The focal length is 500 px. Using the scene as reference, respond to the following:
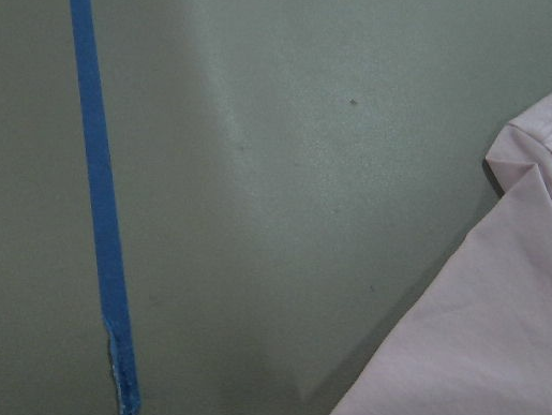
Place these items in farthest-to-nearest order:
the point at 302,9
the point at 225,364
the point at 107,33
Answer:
the point at 302,9 → the point at 107,33 → the point at 225,364

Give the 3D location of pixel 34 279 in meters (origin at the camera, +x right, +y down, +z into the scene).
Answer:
(-0.094, 0.028, 0.191)

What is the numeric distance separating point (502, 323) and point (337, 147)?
0.336 feet

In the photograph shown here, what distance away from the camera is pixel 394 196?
0.745 feet

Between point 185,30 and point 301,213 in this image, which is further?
point 185,30

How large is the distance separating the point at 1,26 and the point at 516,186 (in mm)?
255

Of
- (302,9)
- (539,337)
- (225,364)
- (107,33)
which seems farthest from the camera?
(302,9)

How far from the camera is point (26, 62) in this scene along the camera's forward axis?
0.742 feet

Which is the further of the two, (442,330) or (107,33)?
(107,33)

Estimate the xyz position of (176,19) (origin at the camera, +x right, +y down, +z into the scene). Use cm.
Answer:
(-5.0, -9.4, 24.7)

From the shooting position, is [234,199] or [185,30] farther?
[185,30]

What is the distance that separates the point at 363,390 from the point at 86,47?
0.196 m

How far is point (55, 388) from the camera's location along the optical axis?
7.01 inches

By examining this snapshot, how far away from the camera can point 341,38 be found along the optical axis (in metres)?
0.257

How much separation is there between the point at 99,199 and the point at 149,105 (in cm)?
5.1

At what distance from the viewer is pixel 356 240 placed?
0.710 feet

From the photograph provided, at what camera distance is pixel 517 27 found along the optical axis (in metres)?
0.276

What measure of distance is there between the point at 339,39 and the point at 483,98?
7.9cm

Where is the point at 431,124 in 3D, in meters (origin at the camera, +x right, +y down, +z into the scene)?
(0.075, -0.040, 0.245)

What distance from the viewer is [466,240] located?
0.735 ft

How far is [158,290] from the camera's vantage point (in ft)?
0.645

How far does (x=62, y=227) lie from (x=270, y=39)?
13.5cm

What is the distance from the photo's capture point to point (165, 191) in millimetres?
212
